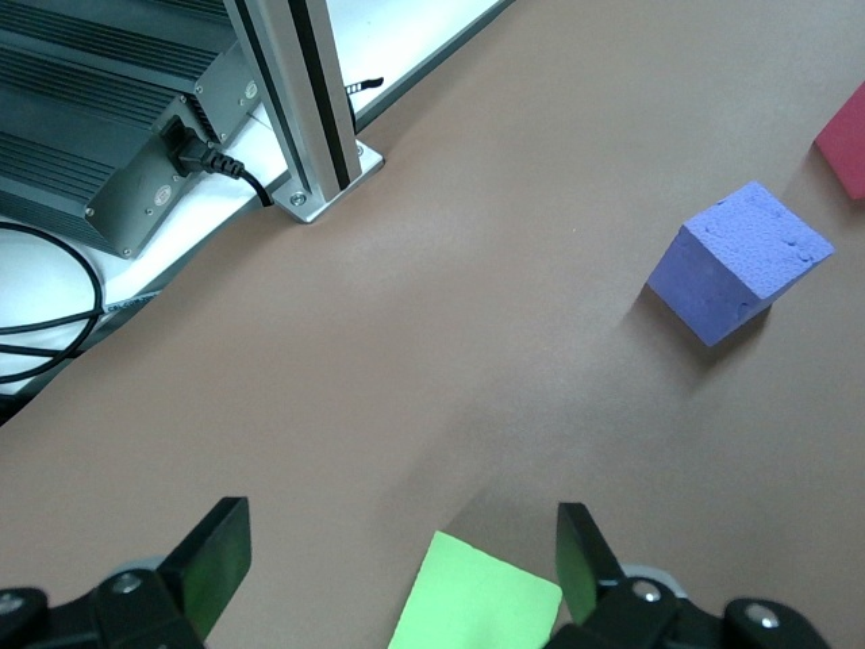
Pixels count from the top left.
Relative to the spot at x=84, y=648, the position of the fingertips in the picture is higher.
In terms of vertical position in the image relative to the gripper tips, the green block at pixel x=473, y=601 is further down.
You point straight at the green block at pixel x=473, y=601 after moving 26 mm right and 57 mm down.
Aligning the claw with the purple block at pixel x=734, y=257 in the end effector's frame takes 175 mm right and 91 mm up.
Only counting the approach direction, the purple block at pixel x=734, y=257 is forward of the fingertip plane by 132 mm.
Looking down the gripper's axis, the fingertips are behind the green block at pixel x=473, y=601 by 51 mm.
